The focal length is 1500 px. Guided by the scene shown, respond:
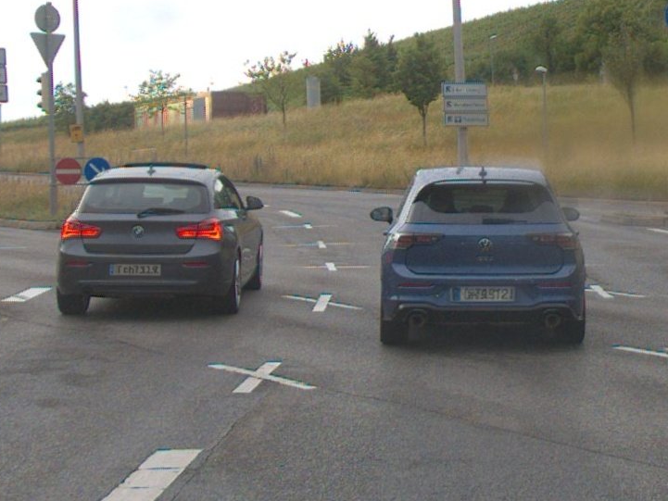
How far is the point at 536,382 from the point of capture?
11311mm

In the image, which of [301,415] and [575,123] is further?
[575,123]

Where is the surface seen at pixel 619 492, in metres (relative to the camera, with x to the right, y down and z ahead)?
(1.36, 1.10, 7.08)

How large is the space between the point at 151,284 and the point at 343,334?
1.89m

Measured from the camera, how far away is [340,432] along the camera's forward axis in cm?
897

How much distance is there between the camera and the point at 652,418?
923 cm

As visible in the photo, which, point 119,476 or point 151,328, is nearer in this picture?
point 119,476

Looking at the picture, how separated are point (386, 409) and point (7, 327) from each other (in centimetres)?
606

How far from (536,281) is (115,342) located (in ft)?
13.4

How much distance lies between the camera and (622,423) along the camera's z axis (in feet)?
29.7

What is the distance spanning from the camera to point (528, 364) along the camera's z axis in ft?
37.8

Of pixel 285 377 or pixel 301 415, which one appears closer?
pixel 301 415

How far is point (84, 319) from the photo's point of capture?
1507 cm

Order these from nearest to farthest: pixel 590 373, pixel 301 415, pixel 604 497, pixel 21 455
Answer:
pixel 604 497, pixel 21 455, pixel 301 415, pixel 590 373

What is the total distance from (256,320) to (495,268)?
12.4ft

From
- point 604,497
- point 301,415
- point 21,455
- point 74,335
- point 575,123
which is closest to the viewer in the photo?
point 604,497

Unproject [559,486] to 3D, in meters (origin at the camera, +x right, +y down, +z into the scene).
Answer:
(1.11, 1.11, 7.36)

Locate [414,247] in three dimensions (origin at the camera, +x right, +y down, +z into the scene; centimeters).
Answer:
(63, -2, 1176)

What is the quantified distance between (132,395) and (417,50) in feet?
209

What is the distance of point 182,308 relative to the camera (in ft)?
46.7

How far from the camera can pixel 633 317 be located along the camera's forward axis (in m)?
14.5

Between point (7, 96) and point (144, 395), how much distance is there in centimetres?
3597

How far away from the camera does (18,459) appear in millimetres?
8335
